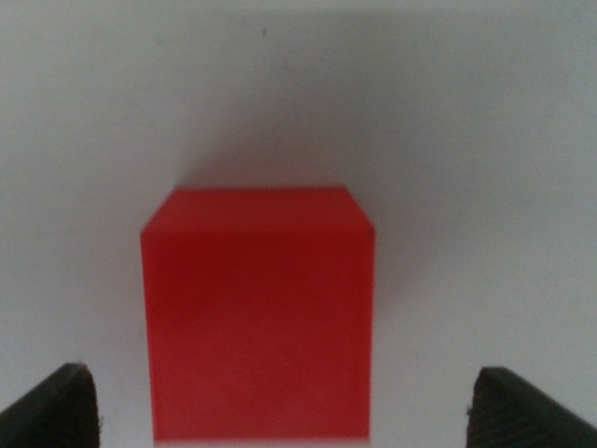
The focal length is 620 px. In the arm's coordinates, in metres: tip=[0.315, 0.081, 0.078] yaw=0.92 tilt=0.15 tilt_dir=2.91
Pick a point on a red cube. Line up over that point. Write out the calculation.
Red cube: pixel (260, 314)
Where the gripper would land: (285, 359)
Error right in the image ≈ -0.006 m
Error up in the image ≈ 0.011 m
Image right, in the arm's axes = (cos(yaw), sin(yaw)) = (cos(0.92), sin(0.92)) = (0.606, 0.796)
Image up, in the arm's axes = (-sin(yaw), cos(yaw)) = (-0.796, 0.606)
Move = error right × image right + error up × image up = -0.006 × (0.606, 0.796) + 0.011 × (-0.796, 0.606) = (-0.012, 0.002) m
Goal = tip + move = (0.315, 0.081) + (-0.012, 0.002) = (0.303, 0.083) m
Length of the move = √((-0.012)² + 0.002²) = 0.012 m
Lined up already (within 0.02 m)? 0.012 < 0.02, so yes
